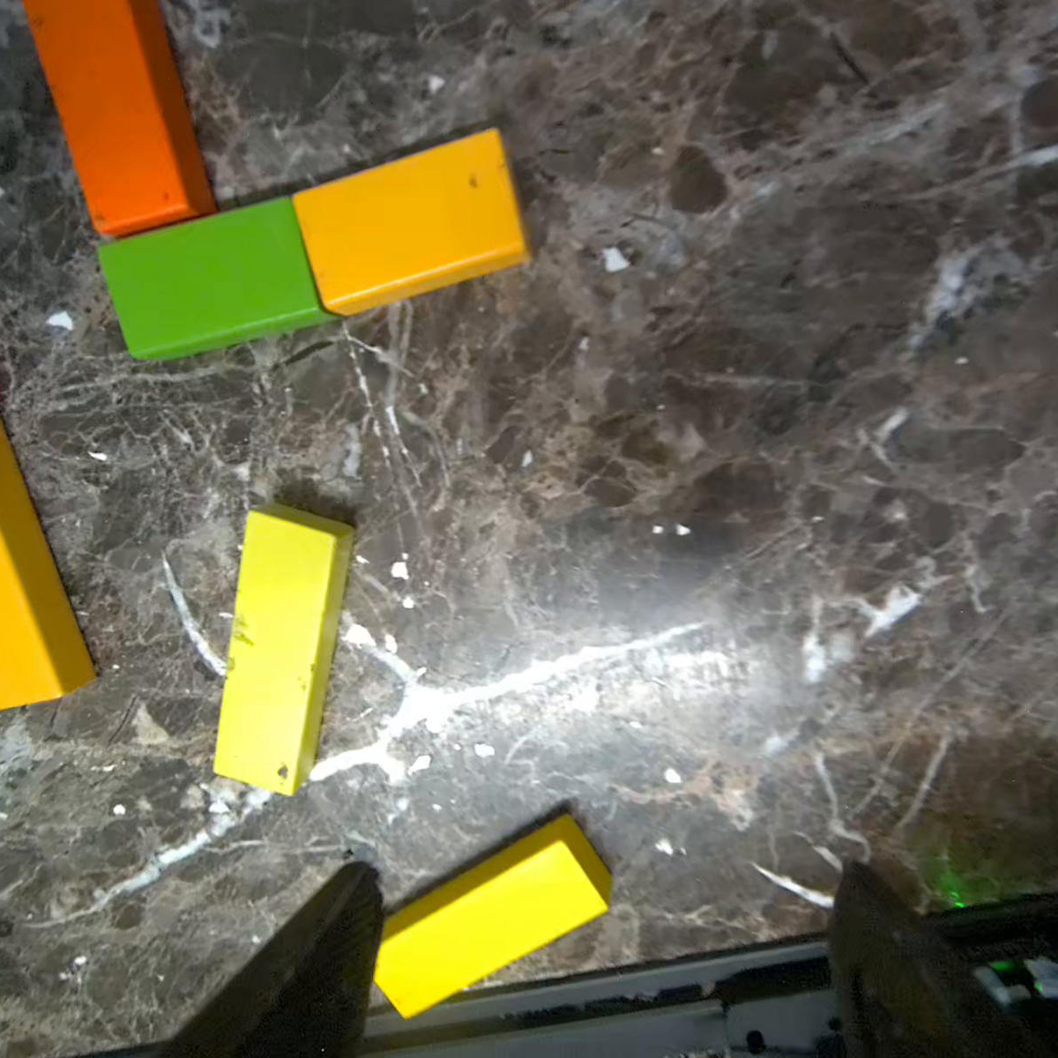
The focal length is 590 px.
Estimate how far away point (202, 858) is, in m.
0.23
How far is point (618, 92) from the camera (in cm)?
16.8
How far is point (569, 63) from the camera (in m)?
0.17
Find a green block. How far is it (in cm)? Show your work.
Location: (212, 284)
Endpoints: (116, 309), (306, 258)
Apparent span = sqrt((306 - 116)^2 + (309 - 258)^2) = 197 px
Actual span ≈ 6.0 cm
Depth = focal length * actual span / apparent span = 590 * 6.0 / 197 = 18.0 cm
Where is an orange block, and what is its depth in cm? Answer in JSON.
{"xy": [100, 41], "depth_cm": 16.0}
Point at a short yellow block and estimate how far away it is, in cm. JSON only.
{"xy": [535, 890], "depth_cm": 20.4}
